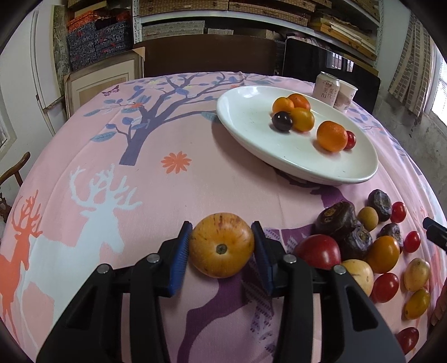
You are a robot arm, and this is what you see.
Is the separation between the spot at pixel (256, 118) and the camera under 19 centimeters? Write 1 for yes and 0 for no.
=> 0
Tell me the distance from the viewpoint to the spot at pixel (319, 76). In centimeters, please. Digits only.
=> 31.0
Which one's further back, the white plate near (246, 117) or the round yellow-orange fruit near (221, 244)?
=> white plate
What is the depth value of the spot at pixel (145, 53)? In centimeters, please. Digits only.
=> 74.2
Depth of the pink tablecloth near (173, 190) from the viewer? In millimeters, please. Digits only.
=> 159
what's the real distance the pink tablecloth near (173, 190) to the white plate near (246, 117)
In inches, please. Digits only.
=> 6.2
